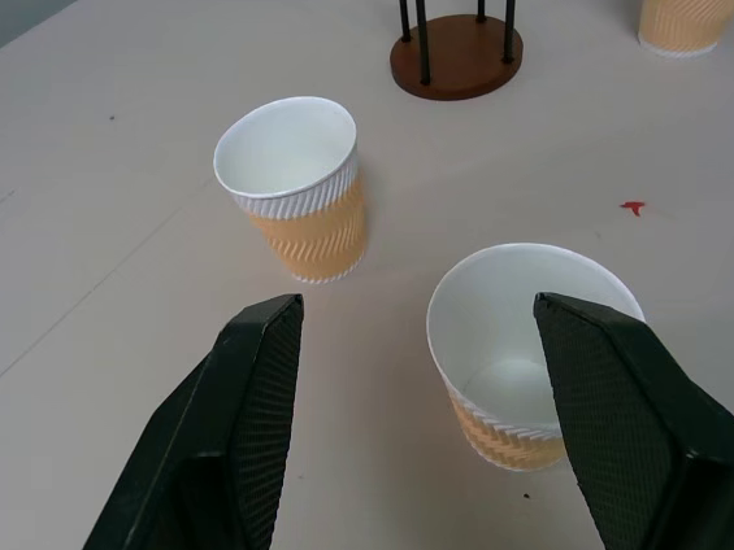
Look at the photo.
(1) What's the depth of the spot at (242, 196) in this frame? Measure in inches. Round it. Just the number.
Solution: 9
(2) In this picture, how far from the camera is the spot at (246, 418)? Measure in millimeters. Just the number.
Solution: 67
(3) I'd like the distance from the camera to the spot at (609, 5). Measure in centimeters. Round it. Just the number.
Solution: 41
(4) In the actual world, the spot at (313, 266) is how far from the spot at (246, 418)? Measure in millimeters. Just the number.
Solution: 215
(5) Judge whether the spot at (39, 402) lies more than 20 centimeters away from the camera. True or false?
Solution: True
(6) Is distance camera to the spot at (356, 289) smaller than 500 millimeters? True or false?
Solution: True
